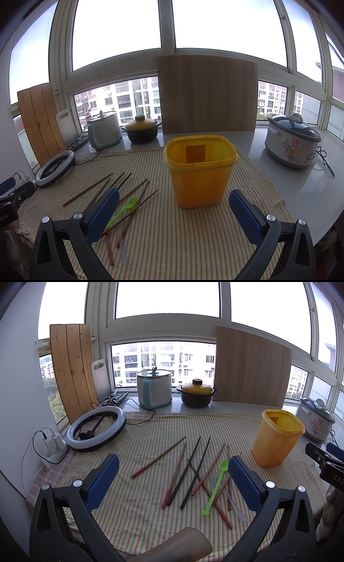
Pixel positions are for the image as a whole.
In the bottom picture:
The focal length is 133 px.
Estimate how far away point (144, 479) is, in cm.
29.1
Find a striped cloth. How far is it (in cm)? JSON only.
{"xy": [139, 515], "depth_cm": 21.1}
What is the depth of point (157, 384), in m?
0.549
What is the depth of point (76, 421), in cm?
45.0
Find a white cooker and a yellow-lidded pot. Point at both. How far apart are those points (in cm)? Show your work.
White cooker: pixel (155, 390), depth ≈ 55.3 cm
Yellow-lidded pot: pixel (197, 391), depth ≈ 58.0 cm
Gap across the image ≈ 18.6 cm
Depth gap = 58.0 − 55.3 = 2.7 cm
Total distance = √(gap across the image² + depth gap²) = √(18.6² + 2.7²) = 18.8 cm
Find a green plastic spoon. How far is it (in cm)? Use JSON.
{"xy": [216, 487], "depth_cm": 26.4}
